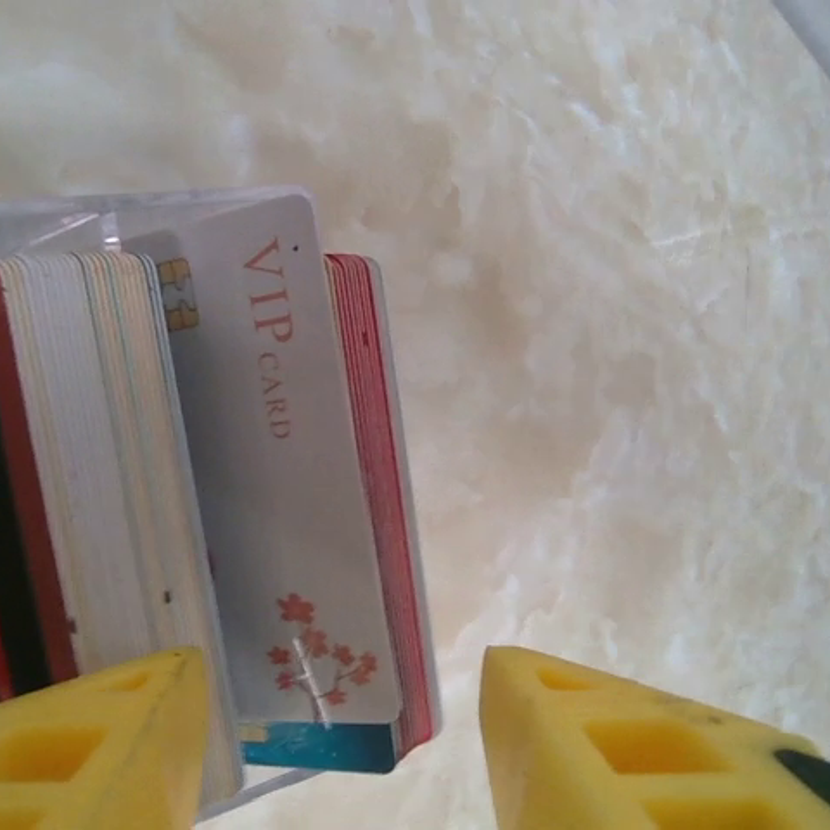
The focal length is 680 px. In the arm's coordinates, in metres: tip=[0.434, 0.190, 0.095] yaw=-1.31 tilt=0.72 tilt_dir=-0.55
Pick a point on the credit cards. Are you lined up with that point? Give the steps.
Credit cards: pixel (49, 521)
Going straight down, the gripper lands at: (291, 649)
Error right in the image ≈ -0.035 m
Error up in the image ≈ 0.023 m
Image right, in the arm's axes = (cos(yaw), sin(yaw)) = (cos(-1.31), sin(-1.31)) = (0.258, -0.966)
Image up, in the arm's axes = (-sin(yaw), cos(yaw)) = (0.966, 0.258)
Move = error right × image right + error up × image up = -0.035 × (0.258, -0.966) + 0.023 × (0.966, 0.258) = (0.013, 0.040) m
Target = tip + move = (0.434, 0.190) + (0.013, 0.040) = (0.447, 0.230) m
Length of the move = √(0.013² + 0.040²) = 0.042 m
Lined up (within 0.02 m)? 0.042 ≥ 0.02, so no
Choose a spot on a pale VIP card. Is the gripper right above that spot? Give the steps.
Pale VIP card: pixel (291, 469)
Going straight down, the gripper lands at: (291, 649)
Error right in the image ≈ -0.004 m
Error up in the image ≈ 0.029 m
Image right, in the arm's axes = (cos(yaw), sin(yaw)) = (cos(-1.31), sin(-1.31)) = (0.258, -0.966)
Image up, in the arm's axes = (-sin(yaw), cos(yaw)) = (0.966, 0.258)
Move = error right × image right + error up × image up = -0.004 × (0.258, -0.966) + 0.029 × (0.966, 0.258) = (0.027, 0.011) m
Target = tip + move = (0.434, 0.190) + (0.027, 0.011) = (0.461, 0.201) m
Length of the move = √(0.027² + 0.011²) = 0.029 m
Lined up (within 0.02 m)? 0.029 ≥ 0.02, so no
